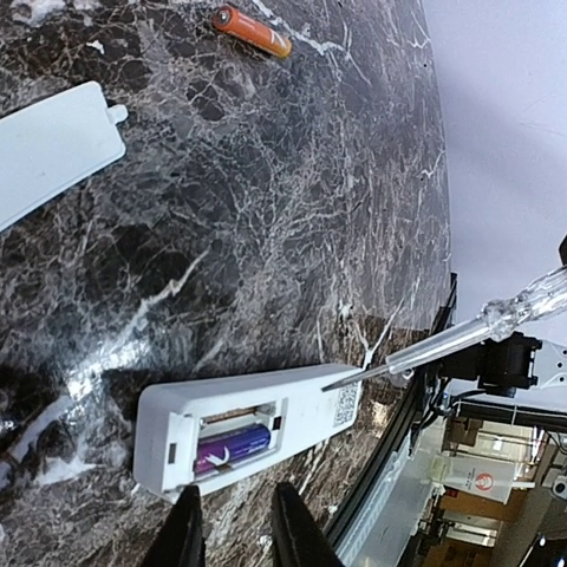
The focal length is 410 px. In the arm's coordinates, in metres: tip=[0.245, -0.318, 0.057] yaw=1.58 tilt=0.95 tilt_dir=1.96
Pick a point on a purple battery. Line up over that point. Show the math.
Purple battery: at (220, 449)
Where the gripper would land: (159, 463)
Offset right in the picture ≈ 0.024 m
Offset up in the picture ≈ -0.004 m
Picture right, in the arm's axes = (cos(yaw), sin(yaw)) = (cos(1.58), sin(1.58)) = (-0.009, 1.000)
Picture up, in the arm's axes = (-sin(yaw), cos(yaw)) = (-1.000, -0.009)
Move = offset right × picture right + offset up × picture up = 0.024 × (-0.009, 1.000) + (-0.004) × (-1.000, -0.009) = (0.004, 0.024) m
Goal = tip + move = (0.245, -0.318) + (0.004, 0.024) = (0.249, -0.294) m
Distance to move = √(0.004² + 0.024²) = 0.024 m
Lined up to begin with (within 0.02 m)? 0.024 ≥ 0.02, so no
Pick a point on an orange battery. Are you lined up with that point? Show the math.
Orange battery: at (230, 20)
Where the gripper would land: (159, 463)
Offset right in the picture ≈ 0.043 m
Offset up in the picture ≈ 0.148 m
Picture right, in the arm's axes = (cos(yaw), sin(yaw)) = (cos(1.58), sin(1.58)) = (-0.009, 1.000)
Picture up, in the arm's axes = (-sin(yaw), cos(yaw)) = (-1.000, -0.009)
Move = offset right × picture right + offset up × picture up = 0.043 × (-0.009, 1.000) + 0.148 × (-1.000, -0.009) = (-0.148, 0.042) m
Goal = tip + move = (0.245, -0.318) + (-0.148, 0.042) = (0.097, -0.276) m
Distance to move = √((-0.148)² + 0.042²) = 0.154 m
Lined up (within 0.02 m)? 0.154 ≥ 0.02, so no
